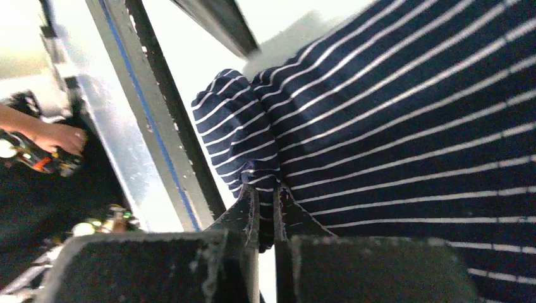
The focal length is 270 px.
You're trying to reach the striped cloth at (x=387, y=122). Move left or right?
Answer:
right
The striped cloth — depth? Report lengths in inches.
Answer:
3.6
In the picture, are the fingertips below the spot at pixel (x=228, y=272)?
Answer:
no
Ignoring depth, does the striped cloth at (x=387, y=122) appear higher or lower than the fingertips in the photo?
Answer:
higher
